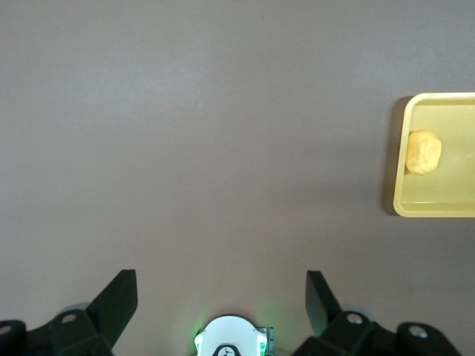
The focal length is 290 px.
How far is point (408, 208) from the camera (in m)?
0.625
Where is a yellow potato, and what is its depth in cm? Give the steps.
Position in the image: (424, 144)
Edges: (421, 174), (426, 130)
Size in the image = sqrt((426 - 421)**2 + (174 - 130)**2) = 44 px
True size ~ 8.9 cm
Distance = focal length * true size / size in the image = 290 * 8.9 / 44 = 58.7 cm
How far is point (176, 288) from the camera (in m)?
0.715
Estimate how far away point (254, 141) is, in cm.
62.1
